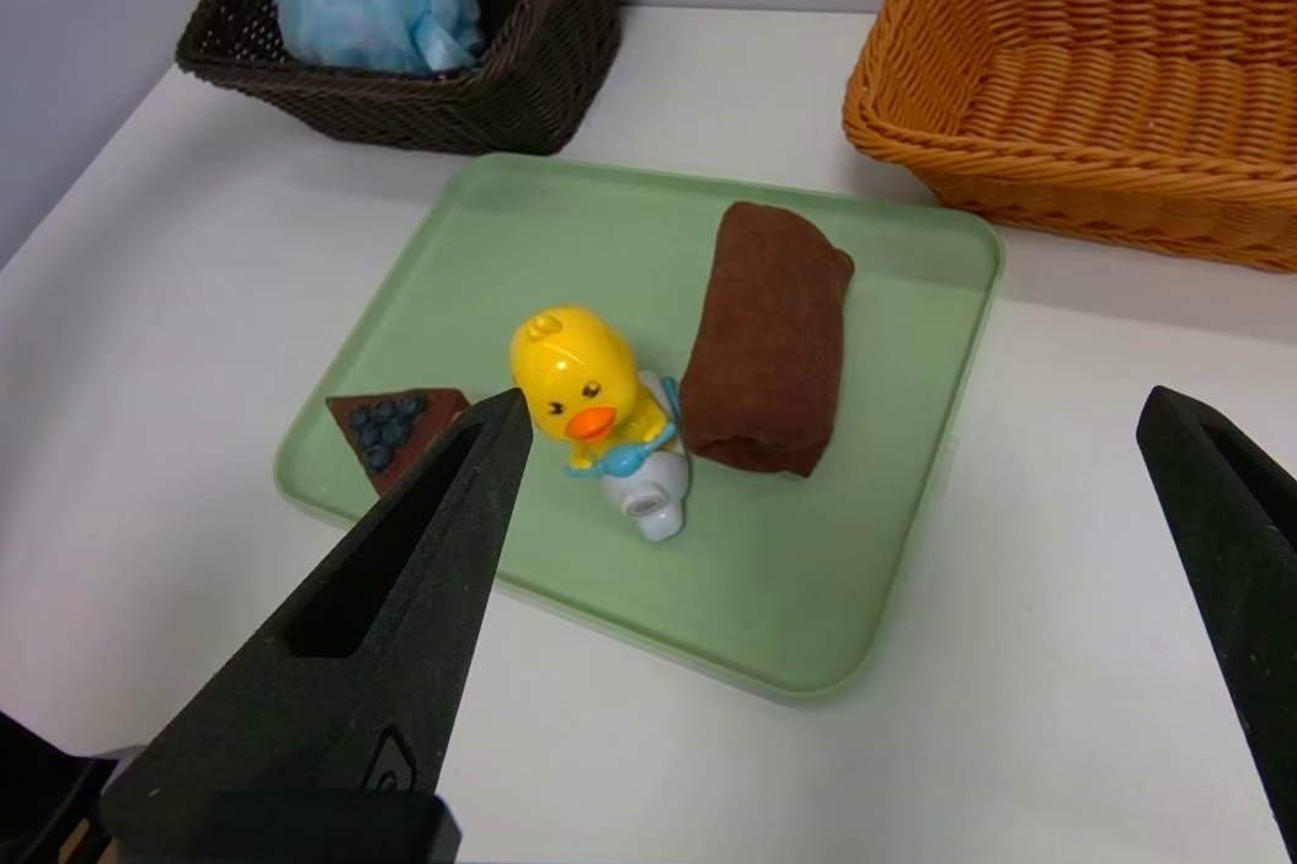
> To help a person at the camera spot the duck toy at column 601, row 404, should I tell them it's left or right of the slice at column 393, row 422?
right
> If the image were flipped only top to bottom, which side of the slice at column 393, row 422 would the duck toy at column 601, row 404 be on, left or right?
right
